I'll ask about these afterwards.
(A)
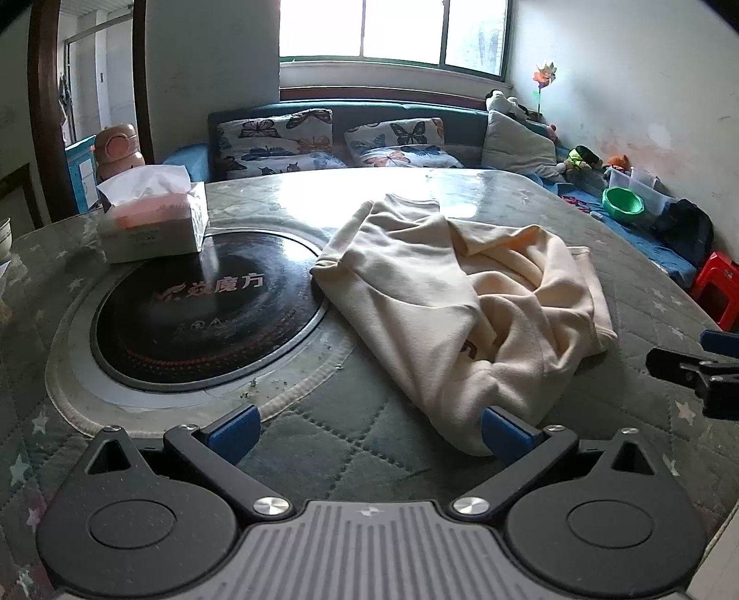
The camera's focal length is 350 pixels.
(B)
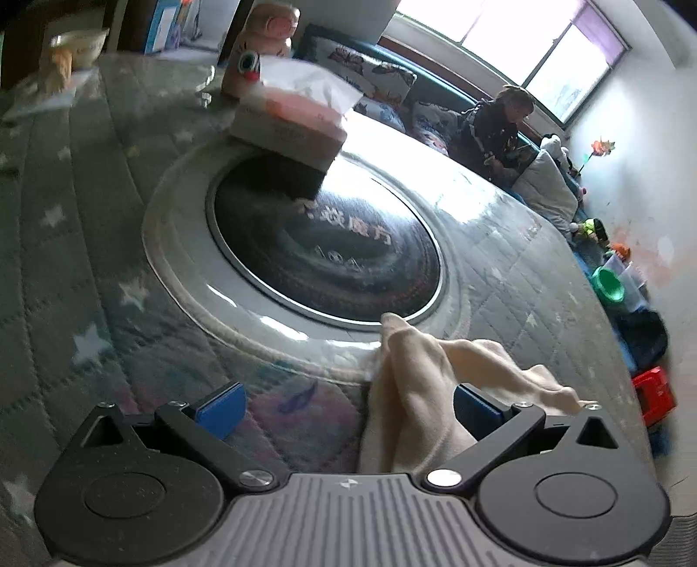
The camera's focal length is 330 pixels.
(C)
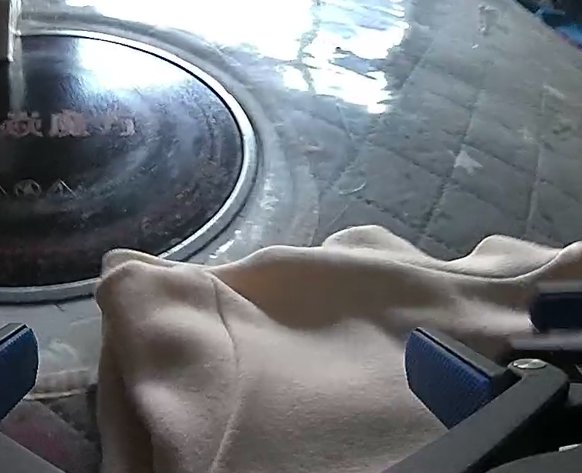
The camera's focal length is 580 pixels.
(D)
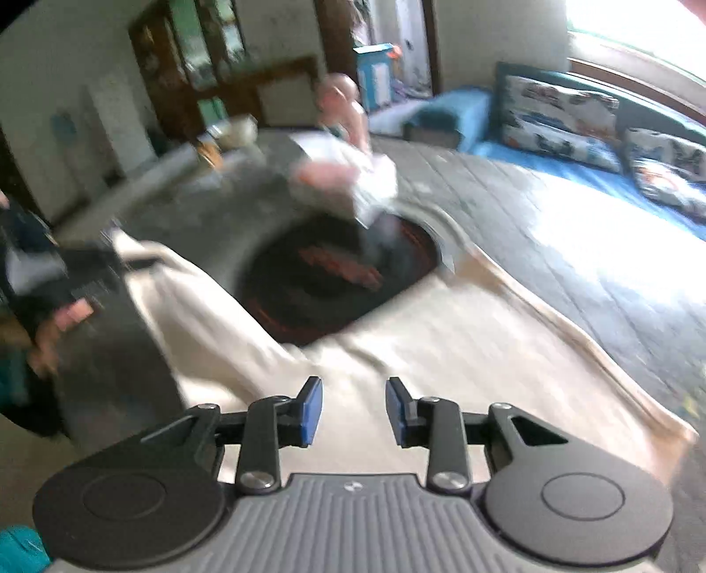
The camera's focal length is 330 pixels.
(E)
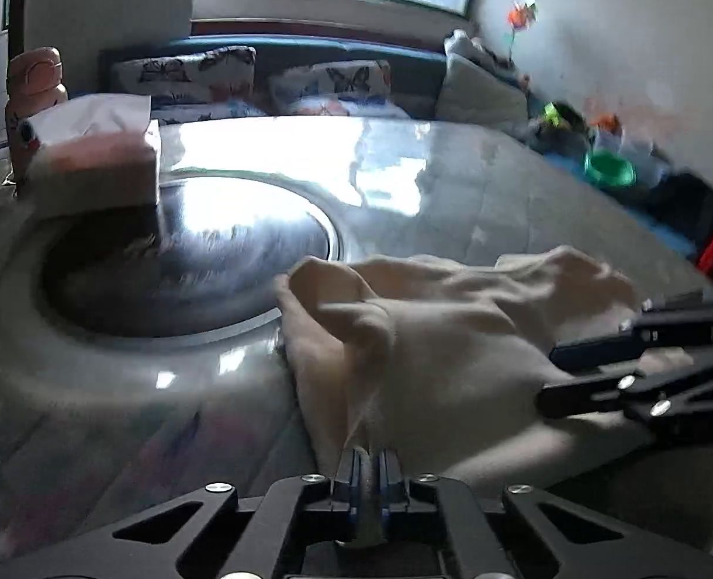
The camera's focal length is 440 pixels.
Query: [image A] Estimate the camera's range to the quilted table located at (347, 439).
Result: 18 cm
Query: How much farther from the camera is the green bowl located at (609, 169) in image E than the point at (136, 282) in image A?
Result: 146 cm
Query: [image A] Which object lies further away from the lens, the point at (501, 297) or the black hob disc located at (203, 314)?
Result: the black hob disc located at (203, 314)
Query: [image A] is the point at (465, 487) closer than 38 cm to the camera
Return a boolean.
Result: true
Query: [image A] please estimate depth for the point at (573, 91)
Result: 173 cm
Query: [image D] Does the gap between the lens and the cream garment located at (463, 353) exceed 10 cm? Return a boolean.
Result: true
